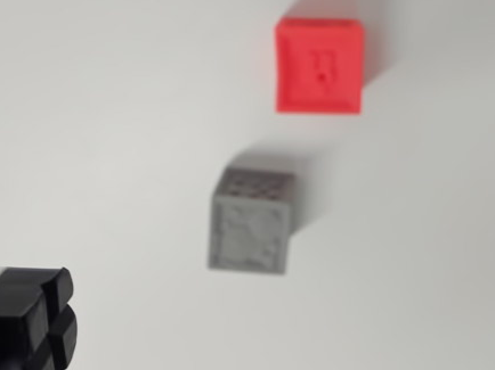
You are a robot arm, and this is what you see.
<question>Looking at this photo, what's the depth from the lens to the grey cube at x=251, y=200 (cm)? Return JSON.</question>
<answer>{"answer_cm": 37.5}</answer>
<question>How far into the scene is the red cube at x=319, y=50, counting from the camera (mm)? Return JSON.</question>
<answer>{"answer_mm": 353}</answer>
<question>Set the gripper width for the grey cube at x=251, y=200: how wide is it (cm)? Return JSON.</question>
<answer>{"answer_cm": 5.3}</answer>
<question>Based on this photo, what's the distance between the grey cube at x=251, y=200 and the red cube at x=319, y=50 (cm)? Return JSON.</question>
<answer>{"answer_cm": 10.7}</answer>
